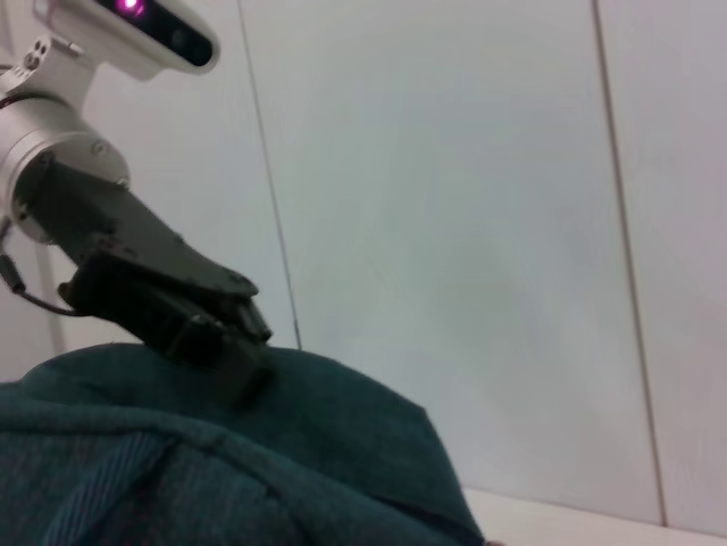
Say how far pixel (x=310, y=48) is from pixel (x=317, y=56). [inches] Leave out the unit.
0.5

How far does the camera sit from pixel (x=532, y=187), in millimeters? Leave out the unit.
484

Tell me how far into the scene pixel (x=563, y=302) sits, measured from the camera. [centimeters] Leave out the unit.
48.3

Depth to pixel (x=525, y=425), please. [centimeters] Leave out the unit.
52.7

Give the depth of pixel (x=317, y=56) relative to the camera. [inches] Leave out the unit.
24.1

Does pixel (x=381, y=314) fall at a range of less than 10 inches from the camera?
no

